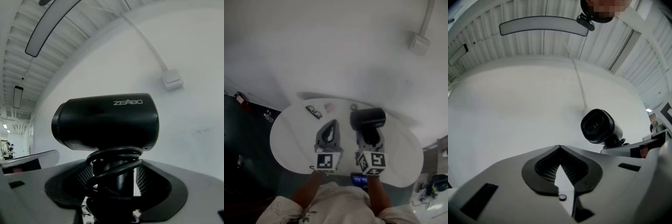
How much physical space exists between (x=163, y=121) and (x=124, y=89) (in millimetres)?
285

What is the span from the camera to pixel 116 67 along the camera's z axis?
1.922 ft

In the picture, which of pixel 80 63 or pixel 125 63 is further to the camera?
pixel 80 63

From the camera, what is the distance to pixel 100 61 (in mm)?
714

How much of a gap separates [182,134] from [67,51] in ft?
6.004

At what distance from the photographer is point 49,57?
121.4cm

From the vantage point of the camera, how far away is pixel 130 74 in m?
0.506

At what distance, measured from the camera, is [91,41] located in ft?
3.138

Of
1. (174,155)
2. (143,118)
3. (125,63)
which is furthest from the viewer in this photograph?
(125,63)

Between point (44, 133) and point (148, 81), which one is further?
point (44, 133)

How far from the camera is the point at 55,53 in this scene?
3.907 feet

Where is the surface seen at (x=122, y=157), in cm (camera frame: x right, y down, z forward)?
(1.1, 4.8, 8.3)

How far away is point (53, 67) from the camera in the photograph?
1453 millimetres

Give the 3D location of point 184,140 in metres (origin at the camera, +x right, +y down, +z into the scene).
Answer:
(0.311, 0.119, 0.283)

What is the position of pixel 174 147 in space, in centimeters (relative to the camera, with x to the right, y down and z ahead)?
(27.5, 15.2, 29.9)

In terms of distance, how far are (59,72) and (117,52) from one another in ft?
4.284

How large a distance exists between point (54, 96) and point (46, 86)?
107.6cm

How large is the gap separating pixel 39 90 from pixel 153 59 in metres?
2.844

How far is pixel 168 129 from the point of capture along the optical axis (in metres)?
0.332

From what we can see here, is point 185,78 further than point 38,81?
No

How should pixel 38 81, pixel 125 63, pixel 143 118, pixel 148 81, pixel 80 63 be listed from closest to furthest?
pixel 143 118, pixel 148 81, pixel 125 63, pixel 80 63, pixel 38 81

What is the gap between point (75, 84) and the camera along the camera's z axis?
2.889ft

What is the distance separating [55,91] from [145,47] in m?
1.418
